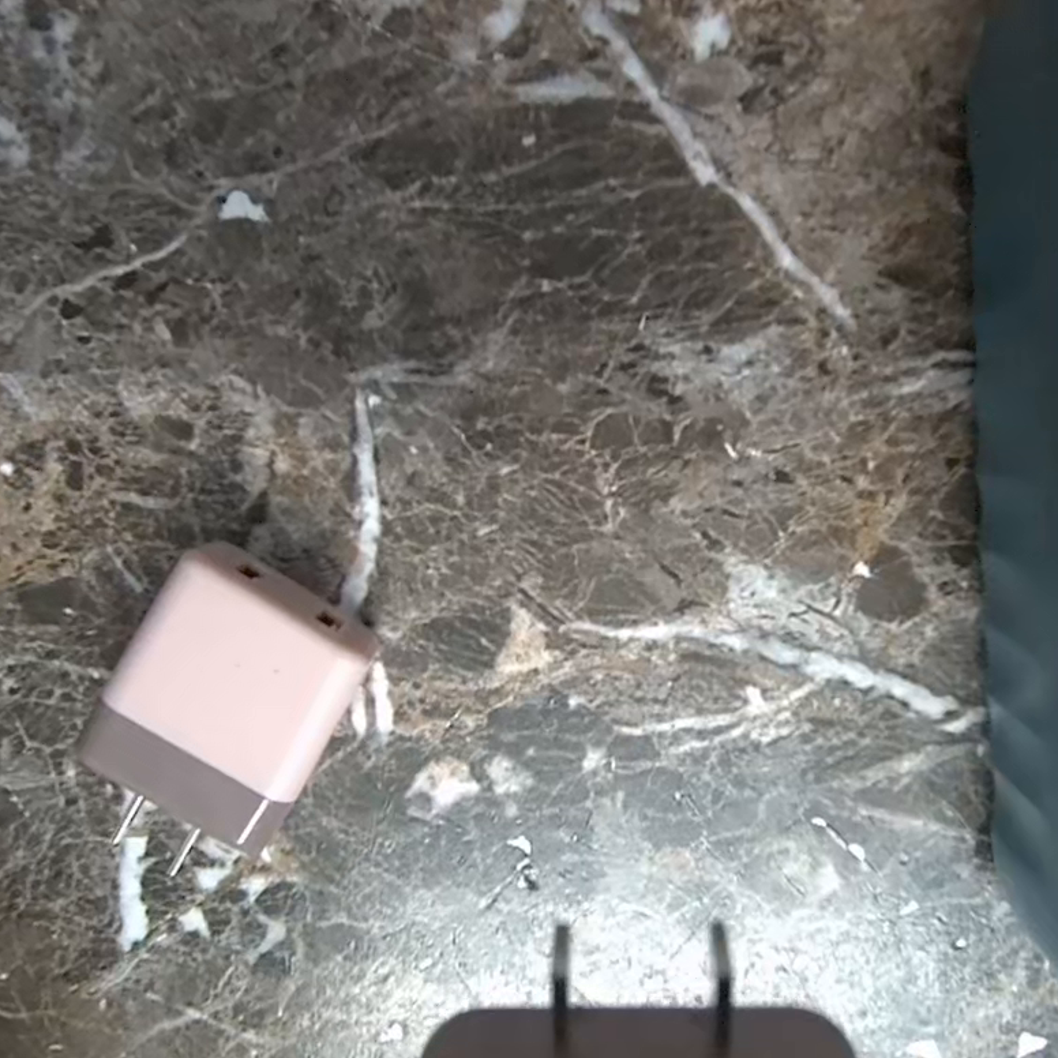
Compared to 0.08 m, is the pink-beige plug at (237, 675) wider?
No
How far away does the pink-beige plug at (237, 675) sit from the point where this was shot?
0.176 m
